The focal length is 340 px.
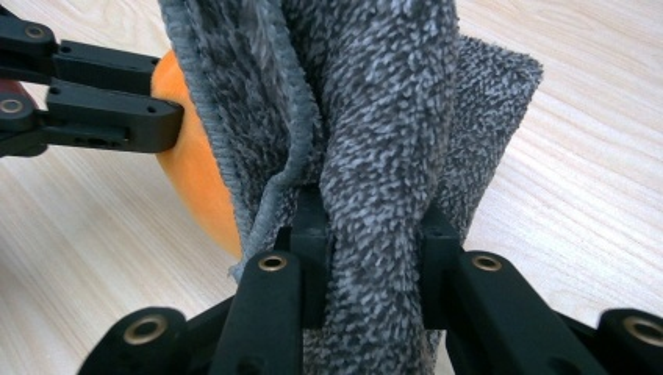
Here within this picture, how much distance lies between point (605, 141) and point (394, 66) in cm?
20.1

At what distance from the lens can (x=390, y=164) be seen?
72 millimetres

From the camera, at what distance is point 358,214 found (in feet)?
0.241

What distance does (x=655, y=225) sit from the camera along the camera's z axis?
0.595ft

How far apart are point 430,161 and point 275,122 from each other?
3.9 cm

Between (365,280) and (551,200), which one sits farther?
(551,200)

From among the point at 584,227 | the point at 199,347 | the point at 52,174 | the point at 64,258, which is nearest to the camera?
the point at 199,347

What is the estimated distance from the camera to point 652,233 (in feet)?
0.590

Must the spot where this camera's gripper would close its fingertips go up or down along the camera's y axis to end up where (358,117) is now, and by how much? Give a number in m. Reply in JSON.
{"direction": "up", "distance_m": 0.022}

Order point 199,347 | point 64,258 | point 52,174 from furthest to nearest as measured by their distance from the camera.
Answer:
point 52,174
point 64,258
point 199,347

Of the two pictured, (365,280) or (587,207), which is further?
(587,207)

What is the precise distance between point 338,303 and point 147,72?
0.389 ft

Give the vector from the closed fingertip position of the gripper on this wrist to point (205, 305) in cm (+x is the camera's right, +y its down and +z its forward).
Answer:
(-7.8, 5.9, 7.5)

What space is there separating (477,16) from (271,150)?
0.768ft

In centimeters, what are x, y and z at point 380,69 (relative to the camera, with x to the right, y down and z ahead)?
(1.0, -2.5, 7.1)

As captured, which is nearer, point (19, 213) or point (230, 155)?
point (230, 155)

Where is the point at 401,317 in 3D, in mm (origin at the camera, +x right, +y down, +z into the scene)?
(14, 27, 70)

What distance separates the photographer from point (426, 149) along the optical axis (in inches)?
2.85

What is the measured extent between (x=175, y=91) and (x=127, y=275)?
0.127 metres

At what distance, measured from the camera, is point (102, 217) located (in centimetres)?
21.4

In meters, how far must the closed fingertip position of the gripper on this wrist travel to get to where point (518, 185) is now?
0.131

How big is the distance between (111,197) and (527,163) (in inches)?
10.29

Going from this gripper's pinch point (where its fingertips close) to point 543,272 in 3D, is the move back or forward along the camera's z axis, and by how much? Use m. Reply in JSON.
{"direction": "forward", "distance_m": 0.065}

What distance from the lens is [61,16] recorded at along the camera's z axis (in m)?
0.294

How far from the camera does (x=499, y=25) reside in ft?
0.801

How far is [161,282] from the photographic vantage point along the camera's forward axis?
0.640ft

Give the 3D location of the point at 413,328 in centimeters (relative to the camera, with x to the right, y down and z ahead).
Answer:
(1.7, 3.0, 7.0)
